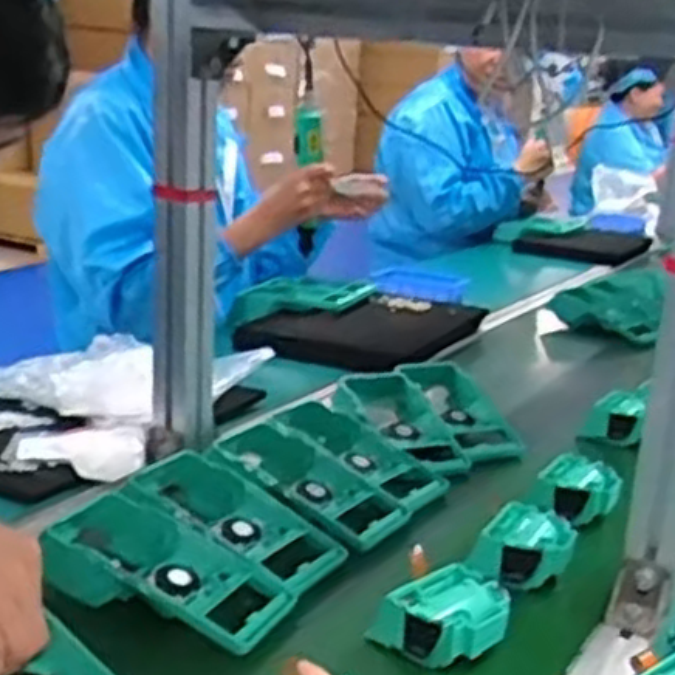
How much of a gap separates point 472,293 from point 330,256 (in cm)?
37.7

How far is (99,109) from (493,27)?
0.87 m

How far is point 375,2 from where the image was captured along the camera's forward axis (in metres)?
0.76

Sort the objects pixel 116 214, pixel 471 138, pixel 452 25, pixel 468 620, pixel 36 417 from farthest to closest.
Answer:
pixel 471 138 → pixel 116 214 → pixel 36 417 → pixel 452 25 → pixel 468 620

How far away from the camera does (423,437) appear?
101.5 cm

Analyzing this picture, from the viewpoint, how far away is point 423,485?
931 millimetres

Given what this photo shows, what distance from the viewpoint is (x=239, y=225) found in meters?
1.43

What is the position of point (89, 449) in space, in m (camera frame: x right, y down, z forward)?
(-0.224, 0.102, 0.925)

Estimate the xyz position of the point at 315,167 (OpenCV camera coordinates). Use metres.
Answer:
(-0.030, -0.232, 1.413)

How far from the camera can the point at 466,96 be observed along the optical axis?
228.8 centimetres

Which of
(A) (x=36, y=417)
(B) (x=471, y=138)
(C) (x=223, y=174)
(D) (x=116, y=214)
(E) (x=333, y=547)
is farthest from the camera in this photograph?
(B) (x=471, y=138)

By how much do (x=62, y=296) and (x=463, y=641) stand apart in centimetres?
100.2

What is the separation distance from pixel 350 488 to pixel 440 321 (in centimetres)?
71.8

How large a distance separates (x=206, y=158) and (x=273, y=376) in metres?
0.45

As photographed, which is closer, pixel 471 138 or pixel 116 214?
pixel 116 214

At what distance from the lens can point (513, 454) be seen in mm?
1030

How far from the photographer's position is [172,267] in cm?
90.1

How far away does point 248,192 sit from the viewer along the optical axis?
163.1 centimetres

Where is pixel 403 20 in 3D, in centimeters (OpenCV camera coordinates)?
(4.8, -22.9, 74.8)

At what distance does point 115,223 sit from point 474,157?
1.17 metres

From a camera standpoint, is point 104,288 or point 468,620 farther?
point 104,288

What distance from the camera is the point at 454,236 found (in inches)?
92.77

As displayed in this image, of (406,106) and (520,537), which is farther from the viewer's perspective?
(406,106)
